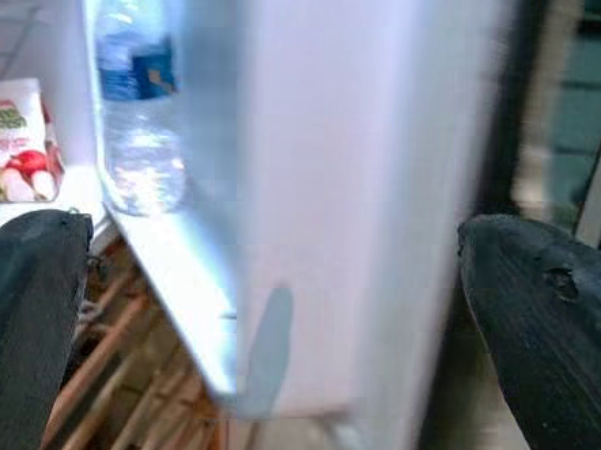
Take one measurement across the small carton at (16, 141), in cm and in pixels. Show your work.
Actual span ≈ 11.9 cm
Opposite edges: (10, 81), (22, 201)
Apparent span = sqrt((22 - 10)^2 + (201 - 81)^2) = 121 px
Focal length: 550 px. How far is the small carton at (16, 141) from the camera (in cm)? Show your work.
Distance = focal length * actual span / apparent span = 550 * 11.9 / 121 = 54.1 cm
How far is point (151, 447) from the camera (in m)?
0.584
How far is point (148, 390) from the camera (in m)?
0.640
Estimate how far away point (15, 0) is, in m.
0.558
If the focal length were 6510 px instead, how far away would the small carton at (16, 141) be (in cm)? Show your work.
Distance = focal length * actual span / apparent span = 6510 * 11.9 / 121 = 640.2 cm
